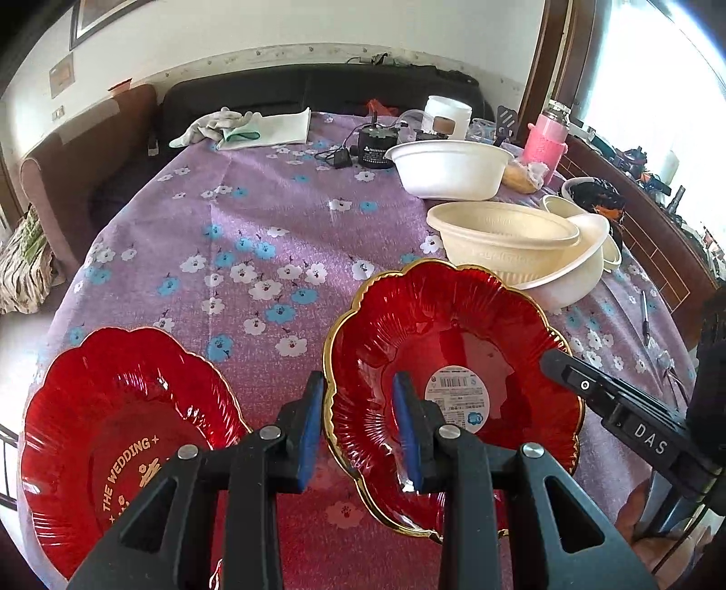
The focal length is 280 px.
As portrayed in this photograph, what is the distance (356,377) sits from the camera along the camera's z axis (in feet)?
0.431

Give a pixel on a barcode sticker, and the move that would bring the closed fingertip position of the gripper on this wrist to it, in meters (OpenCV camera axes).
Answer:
[459,398], offset (0.057, 0.019, 0.019)

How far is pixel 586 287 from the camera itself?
0.564 feet

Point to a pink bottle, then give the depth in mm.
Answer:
(547, 135), 378 mm

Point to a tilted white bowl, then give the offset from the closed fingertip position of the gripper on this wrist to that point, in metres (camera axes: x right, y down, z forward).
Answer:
(566,277), offset (0.152, -0.056, 0.035)

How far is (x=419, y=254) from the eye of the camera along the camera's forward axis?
0.873 feet

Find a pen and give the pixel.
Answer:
(644, 309)

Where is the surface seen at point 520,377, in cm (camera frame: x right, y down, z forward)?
(10.6, 4.8, 16.1)

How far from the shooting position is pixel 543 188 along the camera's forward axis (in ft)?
1.433

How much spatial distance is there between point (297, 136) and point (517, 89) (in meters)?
1.804

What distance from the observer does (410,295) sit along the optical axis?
0.164m

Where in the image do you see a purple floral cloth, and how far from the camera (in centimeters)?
(254, 253), 24.7 centimeters

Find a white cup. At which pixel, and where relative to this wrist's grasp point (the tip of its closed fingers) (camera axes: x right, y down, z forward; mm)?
[447, 115], offset (147, -359, 250)

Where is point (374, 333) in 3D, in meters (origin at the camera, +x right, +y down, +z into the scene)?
(0.007, 0.015, 0.148)

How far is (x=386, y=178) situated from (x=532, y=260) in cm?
25.3

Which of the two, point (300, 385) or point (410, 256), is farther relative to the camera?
point (410, 256)

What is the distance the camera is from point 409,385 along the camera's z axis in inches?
4.22

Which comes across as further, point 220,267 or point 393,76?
point 393,76

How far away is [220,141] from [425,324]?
526 mm

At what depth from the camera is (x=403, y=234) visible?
0.282 m

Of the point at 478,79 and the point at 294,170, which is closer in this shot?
the point at 294,170

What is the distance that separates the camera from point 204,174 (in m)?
0.347

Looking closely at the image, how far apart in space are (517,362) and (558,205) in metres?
0.308
